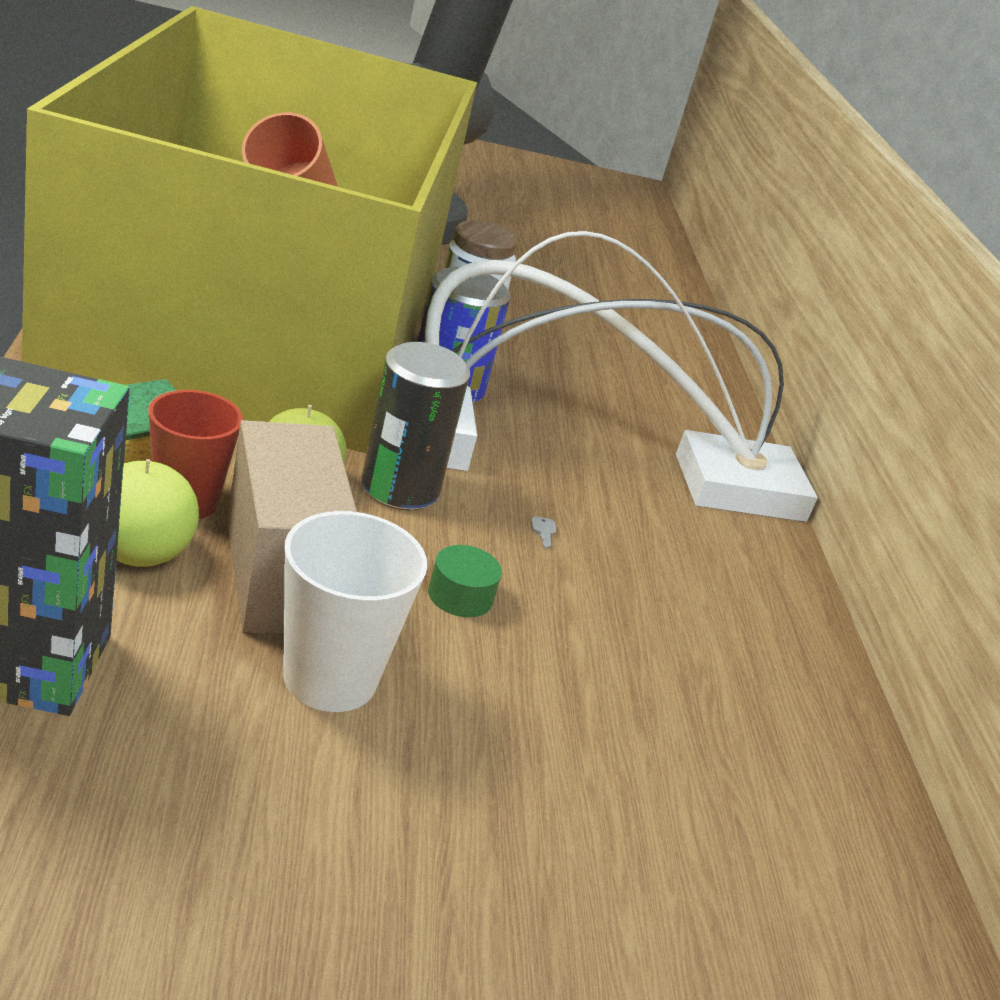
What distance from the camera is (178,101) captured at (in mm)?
1250

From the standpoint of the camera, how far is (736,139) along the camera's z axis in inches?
60.57

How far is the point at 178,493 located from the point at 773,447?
581 millimetres

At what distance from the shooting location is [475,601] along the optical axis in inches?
34.52

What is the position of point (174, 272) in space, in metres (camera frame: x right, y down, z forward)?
(-0.257, -0.180, 0.960)

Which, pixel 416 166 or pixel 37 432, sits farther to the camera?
pixel 416 166

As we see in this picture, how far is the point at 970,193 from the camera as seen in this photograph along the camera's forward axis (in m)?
3.30

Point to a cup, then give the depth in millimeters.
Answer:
(195, 452), 859 millimeters

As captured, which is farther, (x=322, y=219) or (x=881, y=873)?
(x=322, y=219)

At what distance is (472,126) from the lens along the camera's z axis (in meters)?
1.41

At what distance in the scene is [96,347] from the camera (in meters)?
1.00

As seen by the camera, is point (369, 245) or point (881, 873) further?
point (369, 245)

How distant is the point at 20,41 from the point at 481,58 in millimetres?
3572

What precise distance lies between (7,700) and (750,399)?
2.752 ft

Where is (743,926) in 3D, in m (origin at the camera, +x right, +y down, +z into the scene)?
(0.142, 0.249, 0.709)

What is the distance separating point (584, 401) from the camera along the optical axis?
3.957 ft

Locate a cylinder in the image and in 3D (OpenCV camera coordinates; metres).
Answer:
(464,581), at (-0.025, 0.058, 0.871)

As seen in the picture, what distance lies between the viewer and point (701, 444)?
1.12 metres

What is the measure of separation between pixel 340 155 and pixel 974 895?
3.087 feet
